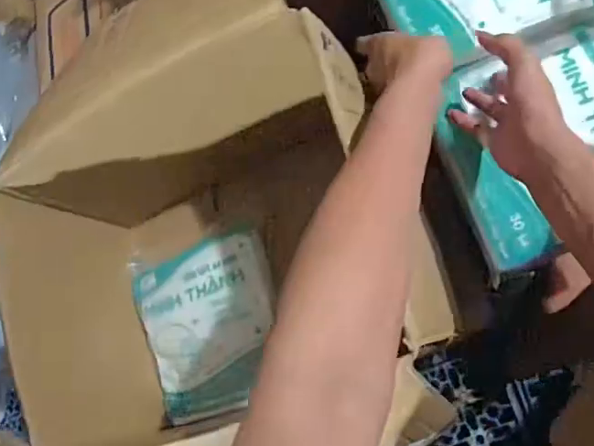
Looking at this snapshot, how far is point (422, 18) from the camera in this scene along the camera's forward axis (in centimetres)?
52.9

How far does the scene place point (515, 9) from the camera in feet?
1.630

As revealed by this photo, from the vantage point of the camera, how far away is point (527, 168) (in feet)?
1.232

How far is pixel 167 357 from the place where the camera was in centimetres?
71.3

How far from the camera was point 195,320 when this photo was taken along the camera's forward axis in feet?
2.309

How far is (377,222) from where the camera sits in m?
0.324
